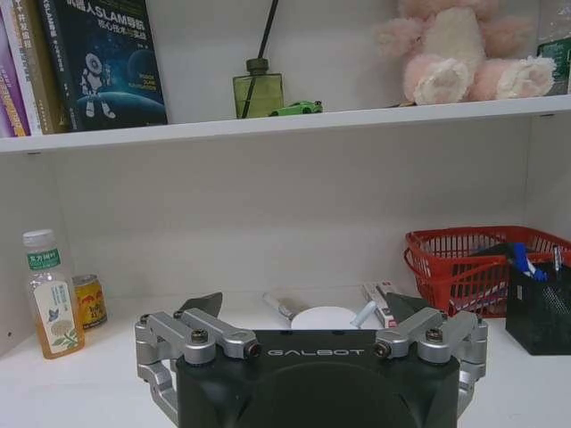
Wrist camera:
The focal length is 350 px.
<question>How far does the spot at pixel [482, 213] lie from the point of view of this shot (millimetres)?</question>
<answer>Close to 710 mm.</answer>
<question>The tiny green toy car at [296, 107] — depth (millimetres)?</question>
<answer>I'd estimate 510 mm.</answer>
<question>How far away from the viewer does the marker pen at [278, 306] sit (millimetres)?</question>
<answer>653 mm or so.</answer>
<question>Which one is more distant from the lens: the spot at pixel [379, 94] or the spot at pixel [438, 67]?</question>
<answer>The spot at pixel [379, 94] is further.</answer>
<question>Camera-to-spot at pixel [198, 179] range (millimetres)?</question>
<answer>Close to 716 mm.</answer>
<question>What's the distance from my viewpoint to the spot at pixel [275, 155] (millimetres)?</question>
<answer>The depth is 698 mm.</answer>
